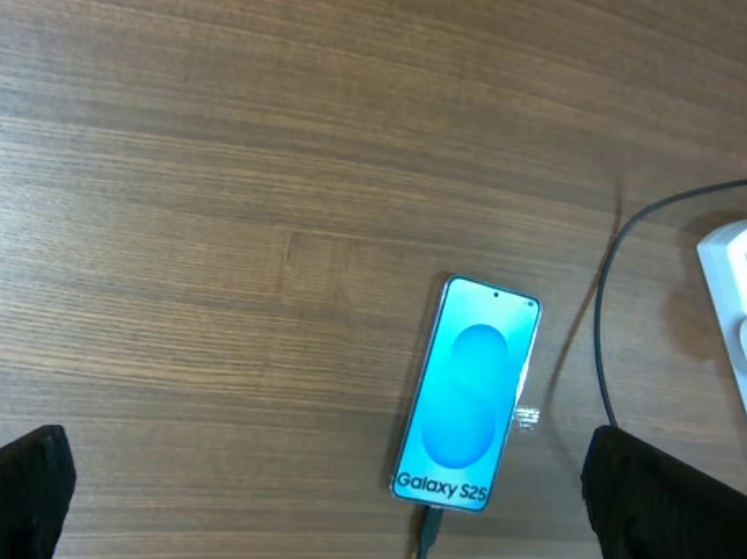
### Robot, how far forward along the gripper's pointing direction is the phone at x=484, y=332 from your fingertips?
0.217 m

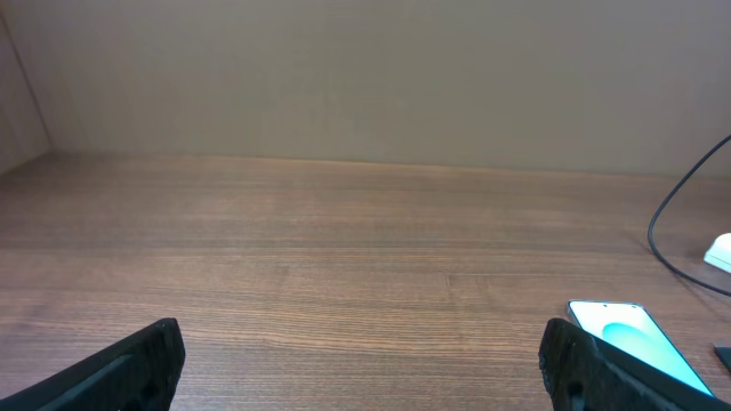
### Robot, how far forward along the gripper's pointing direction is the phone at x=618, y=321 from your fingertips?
0.176 m

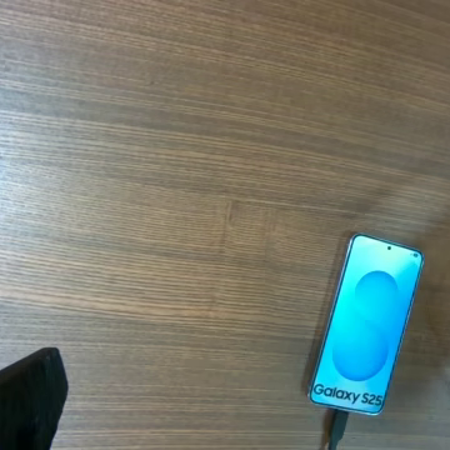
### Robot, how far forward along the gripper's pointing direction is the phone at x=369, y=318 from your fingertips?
0.201 m

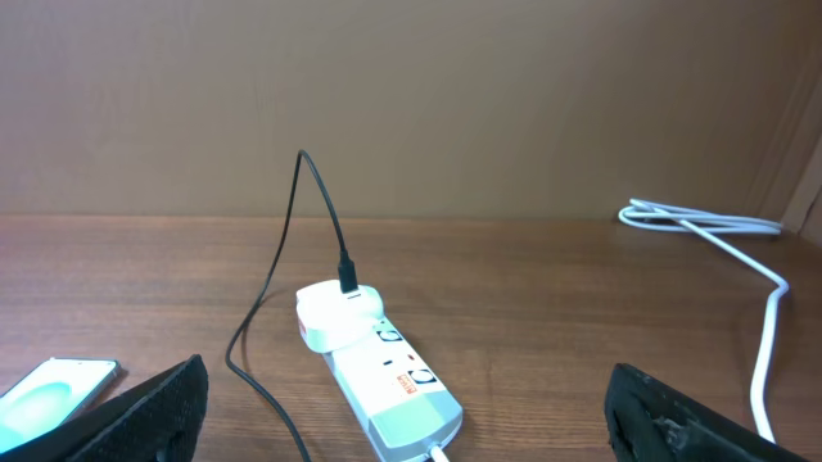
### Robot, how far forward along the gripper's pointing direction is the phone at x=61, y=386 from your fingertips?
0.171 m

